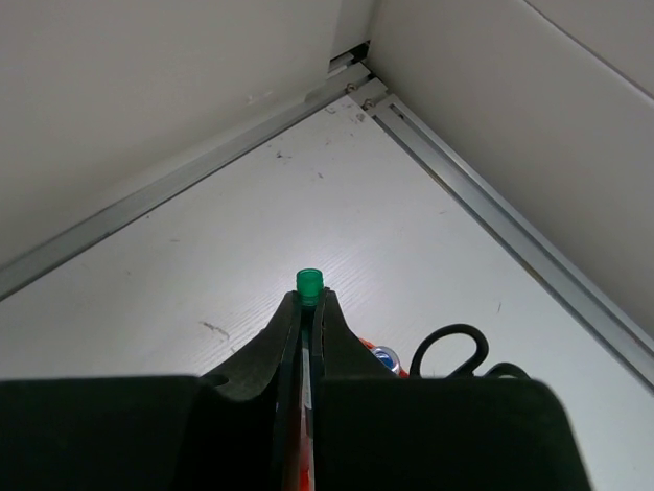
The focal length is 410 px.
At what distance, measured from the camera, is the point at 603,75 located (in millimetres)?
322

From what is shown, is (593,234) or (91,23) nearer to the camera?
(91,23)

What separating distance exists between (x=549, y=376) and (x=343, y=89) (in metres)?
0.362

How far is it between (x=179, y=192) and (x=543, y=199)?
36.6 cm

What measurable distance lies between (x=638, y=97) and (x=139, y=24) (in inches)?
14.26

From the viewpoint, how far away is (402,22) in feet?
1.438

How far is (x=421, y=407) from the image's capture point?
3.2 centimetres

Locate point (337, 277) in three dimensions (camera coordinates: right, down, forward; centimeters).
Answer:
(1.0, 2.8, 37.0)

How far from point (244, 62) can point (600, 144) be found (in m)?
0.315

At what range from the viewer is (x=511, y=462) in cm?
2.9

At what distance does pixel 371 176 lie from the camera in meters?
0.419

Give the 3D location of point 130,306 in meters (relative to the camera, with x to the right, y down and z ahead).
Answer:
(-0.159, 0.049, 0.333)

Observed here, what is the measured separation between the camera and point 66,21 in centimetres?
22.9

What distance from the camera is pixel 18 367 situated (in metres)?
0.303

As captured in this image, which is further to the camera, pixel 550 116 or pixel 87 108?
pixel 550 116

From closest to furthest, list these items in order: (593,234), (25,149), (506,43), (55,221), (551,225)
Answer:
(25,149) < (55,221) < (506,43) < (593,234) < (551,225)

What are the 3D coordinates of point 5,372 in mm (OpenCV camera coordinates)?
(-236, 93, 300)

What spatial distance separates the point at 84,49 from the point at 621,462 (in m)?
0.506

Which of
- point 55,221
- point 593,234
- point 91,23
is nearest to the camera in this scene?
point 91,23

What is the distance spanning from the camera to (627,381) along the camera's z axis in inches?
14.70

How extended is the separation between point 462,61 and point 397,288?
0.777 ft

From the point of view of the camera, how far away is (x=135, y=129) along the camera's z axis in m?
0.325

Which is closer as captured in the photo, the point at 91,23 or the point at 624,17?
the point at 91,23
